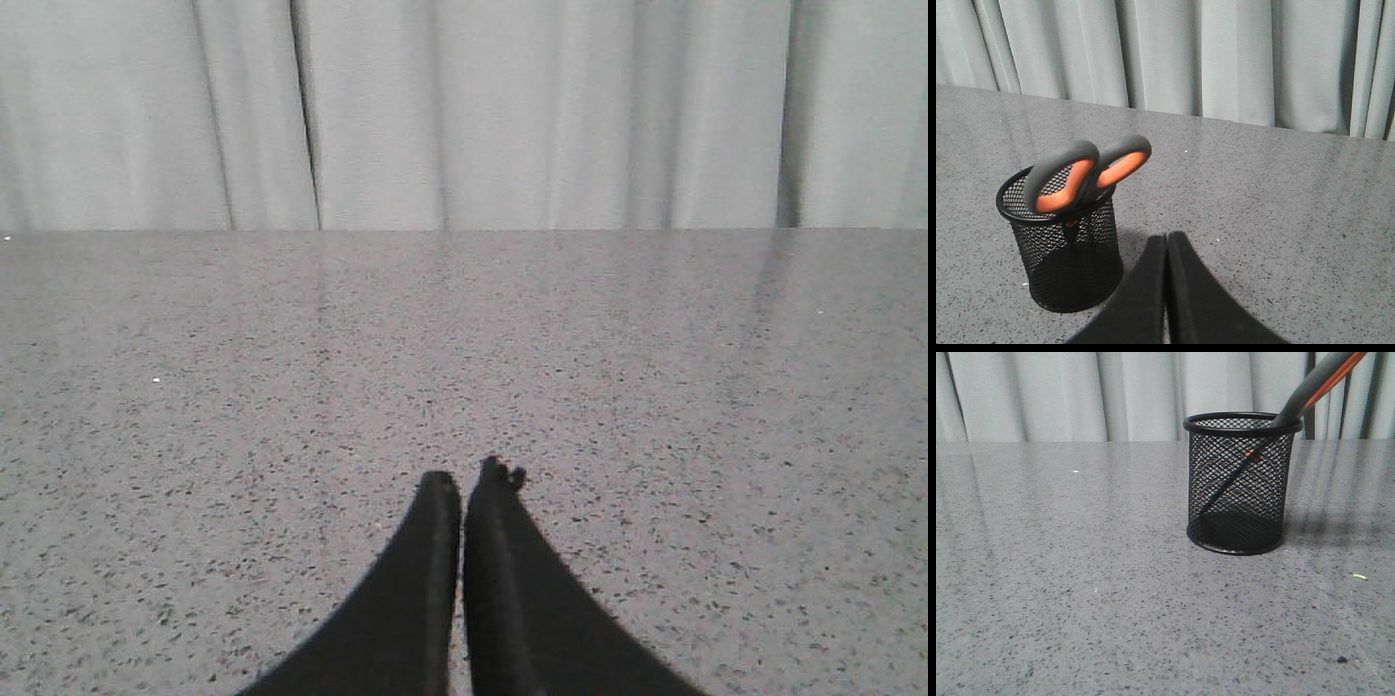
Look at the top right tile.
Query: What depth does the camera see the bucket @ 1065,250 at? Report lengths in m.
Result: ~0.256 m
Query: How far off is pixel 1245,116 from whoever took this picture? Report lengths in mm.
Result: ~624 mm
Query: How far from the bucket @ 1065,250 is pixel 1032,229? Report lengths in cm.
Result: ~3.0 cm
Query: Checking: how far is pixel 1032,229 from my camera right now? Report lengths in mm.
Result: ~243 mm
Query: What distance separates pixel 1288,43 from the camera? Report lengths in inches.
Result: ~23.0 in
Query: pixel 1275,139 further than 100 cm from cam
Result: No
